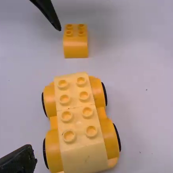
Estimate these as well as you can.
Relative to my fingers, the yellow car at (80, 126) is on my left.
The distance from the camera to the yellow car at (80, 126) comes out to 11.4 centimetres.
